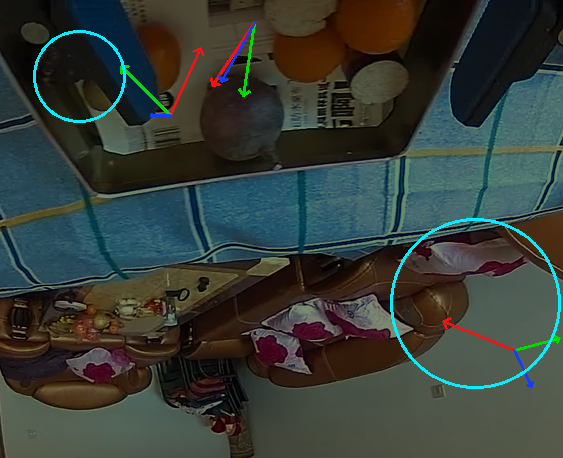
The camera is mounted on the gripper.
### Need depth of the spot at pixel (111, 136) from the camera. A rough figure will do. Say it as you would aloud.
Twenty-five centimetres.

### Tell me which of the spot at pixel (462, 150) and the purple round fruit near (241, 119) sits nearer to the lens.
The purple round fruit near (241, 119).

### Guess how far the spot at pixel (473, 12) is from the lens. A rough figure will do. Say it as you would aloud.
Fifteen centimetres.

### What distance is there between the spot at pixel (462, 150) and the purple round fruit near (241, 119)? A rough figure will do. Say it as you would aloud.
Nineteen centimetres.

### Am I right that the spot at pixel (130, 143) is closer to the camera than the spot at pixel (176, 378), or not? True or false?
True.

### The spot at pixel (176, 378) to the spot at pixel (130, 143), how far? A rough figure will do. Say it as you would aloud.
Three hundred eighty-one centimetres.

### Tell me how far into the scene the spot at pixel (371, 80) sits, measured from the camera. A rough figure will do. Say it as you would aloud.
Twenty-one centimetres.

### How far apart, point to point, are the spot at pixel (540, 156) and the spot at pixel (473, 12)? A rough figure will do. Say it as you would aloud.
Twenty-two centimetres.

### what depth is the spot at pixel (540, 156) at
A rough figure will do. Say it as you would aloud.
Thirty-one centimetres.

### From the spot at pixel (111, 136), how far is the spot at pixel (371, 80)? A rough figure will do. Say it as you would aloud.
Seventeen centimetres.

